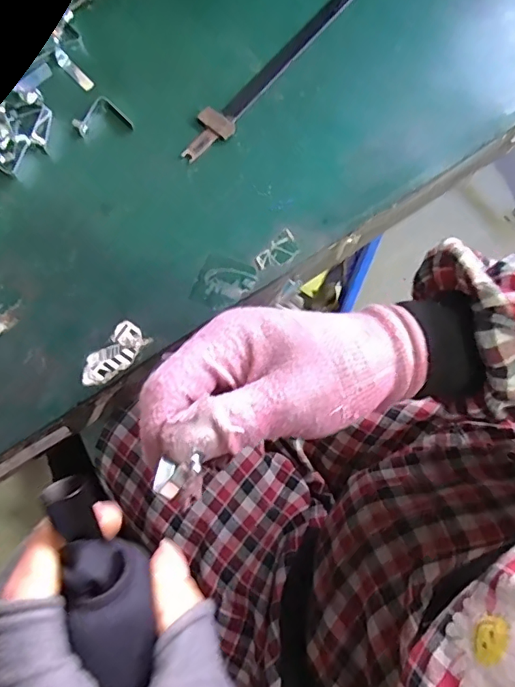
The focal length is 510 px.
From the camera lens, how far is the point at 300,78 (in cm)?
34.7

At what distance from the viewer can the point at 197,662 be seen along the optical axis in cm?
17.7

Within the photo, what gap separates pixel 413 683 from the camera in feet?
0.725

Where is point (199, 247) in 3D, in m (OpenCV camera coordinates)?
(-0.036, -0.059, 0.316)

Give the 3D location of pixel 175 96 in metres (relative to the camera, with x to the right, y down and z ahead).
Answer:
(-0.055, -0.164, 0.340)

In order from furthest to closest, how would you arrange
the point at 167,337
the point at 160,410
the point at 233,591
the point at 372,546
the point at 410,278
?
the point at 410,278 → the point at 233,591 → the point at 372,546 → the point at 167,337 → the point at 160,410

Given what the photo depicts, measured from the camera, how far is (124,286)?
1.015 feet

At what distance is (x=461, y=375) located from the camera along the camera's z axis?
26.0cm

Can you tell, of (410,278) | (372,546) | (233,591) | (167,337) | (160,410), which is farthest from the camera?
(410,278)

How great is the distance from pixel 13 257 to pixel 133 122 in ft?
0.383

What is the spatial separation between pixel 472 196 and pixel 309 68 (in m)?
0.843

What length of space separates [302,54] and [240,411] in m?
0.267

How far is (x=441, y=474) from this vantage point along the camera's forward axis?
364mm

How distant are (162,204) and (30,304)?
0.101 m

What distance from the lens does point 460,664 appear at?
0.206 meters

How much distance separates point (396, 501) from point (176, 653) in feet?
0.681

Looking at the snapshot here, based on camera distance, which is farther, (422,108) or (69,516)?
(422,108)

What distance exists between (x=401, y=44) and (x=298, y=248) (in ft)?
0.580

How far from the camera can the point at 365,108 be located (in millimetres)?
347

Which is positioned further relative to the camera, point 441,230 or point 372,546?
point 441,230

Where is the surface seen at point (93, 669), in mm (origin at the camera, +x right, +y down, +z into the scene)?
(-53, 105, 165)

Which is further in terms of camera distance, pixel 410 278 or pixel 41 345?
pixel 410 278

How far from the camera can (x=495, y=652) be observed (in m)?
0.194
